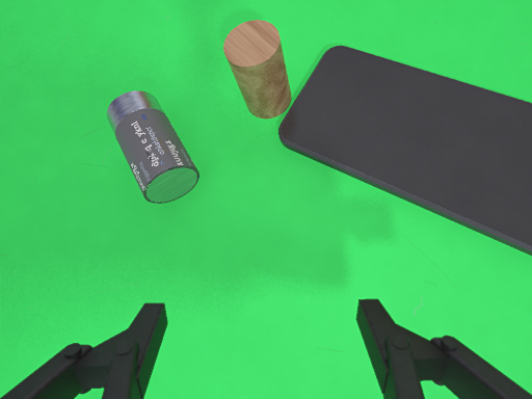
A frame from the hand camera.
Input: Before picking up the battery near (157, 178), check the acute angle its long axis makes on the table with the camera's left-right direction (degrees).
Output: 59
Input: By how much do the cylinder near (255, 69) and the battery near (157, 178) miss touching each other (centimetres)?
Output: 5
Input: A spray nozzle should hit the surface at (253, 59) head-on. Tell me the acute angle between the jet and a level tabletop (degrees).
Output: 89
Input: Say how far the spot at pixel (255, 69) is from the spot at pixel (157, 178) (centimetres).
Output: 7
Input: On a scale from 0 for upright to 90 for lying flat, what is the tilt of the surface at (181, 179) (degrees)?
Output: 0
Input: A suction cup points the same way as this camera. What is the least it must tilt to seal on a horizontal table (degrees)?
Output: 22
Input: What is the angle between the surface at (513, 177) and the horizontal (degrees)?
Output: 0
